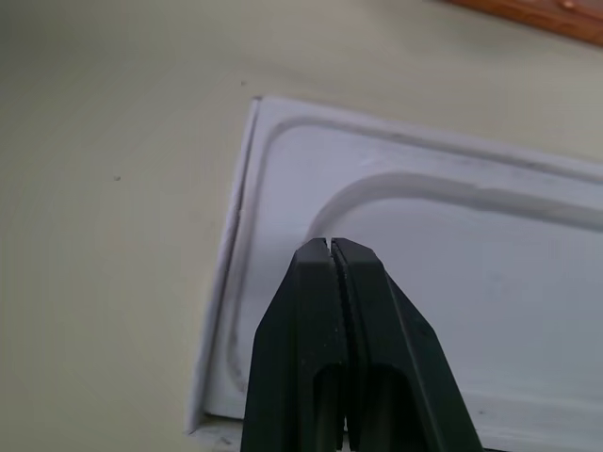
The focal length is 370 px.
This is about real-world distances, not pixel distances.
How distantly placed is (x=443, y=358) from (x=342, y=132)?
7.6 centimetres

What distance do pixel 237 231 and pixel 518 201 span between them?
0.088 metres

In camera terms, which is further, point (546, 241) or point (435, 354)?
point (546, 241)

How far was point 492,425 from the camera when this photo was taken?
0.092 m

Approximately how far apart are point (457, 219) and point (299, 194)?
0.050 metres

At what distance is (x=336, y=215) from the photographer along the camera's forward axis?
109 mm

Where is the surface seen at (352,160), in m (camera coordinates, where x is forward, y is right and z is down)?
(0.111, 0.017, -0.019)

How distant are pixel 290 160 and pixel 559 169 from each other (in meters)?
0.097

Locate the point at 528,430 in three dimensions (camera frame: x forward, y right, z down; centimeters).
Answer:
(9.3, 5.9, 5.2)

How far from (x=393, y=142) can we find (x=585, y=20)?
0.124 m

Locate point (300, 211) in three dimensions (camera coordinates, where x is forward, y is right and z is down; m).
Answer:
(0.103, 0.001, -0.004)

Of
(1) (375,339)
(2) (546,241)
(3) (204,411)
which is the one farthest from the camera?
(2) (546,241)

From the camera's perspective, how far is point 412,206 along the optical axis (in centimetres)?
11.4

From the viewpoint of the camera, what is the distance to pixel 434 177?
0.113 meters

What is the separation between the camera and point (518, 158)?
0.426 ft

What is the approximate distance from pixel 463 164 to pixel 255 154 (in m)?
0.067

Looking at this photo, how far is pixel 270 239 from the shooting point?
9.9 centimetres

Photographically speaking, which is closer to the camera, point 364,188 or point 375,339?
point 375,339

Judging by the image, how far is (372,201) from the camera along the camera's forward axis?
0.114m

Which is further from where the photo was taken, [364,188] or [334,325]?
[364,188]

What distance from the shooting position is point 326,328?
0.202ft

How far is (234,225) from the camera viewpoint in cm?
10.3

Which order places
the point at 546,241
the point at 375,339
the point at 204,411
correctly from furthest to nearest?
1. the point at 546,241
2. the point at 204,411
3. the point at 375,339
